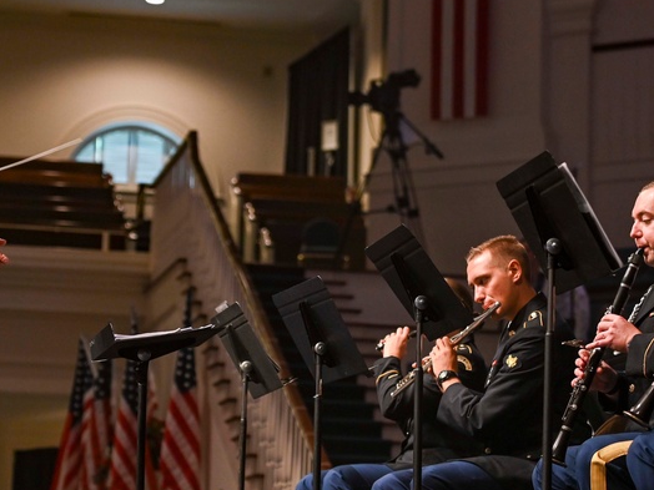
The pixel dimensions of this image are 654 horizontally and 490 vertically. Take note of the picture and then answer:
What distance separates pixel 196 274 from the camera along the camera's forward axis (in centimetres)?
1210

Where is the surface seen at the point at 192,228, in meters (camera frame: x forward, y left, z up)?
(12.41, 1.09, 0.13)

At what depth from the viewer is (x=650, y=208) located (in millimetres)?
4394

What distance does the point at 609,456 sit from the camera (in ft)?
13.2

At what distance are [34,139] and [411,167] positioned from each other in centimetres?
642

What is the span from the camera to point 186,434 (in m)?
10.7

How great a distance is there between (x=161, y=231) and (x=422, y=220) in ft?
7.72

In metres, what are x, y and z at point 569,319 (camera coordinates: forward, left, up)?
(10.78, -1.71, -0.53)

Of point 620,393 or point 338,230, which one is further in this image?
point 338,230

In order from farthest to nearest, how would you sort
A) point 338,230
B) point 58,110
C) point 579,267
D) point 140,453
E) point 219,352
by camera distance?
point 58,110
point 338,230
point 219,352
point 140,453
point 579,267

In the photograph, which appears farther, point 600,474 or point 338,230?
point 338,230

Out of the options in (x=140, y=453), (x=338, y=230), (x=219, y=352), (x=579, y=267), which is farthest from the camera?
(x=338, y=230)

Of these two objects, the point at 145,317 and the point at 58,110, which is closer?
the point at 145,317

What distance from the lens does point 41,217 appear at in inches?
559

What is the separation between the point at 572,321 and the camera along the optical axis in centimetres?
1087

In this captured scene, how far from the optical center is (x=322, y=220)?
13140mm

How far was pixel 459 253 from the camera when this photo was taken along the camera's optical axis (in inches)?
537

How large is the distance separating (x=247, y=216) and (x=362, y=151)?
2005mm

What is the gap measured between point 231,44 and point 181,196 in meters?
6.69

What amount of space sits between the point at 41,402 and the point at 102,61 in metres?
5.85

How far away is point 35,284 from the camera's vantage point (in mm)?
13561

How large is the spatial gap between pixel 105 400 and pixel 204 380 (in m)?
1.07

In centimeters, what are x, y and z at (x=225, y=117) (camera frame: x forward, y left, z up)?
(1931, 128, 160)
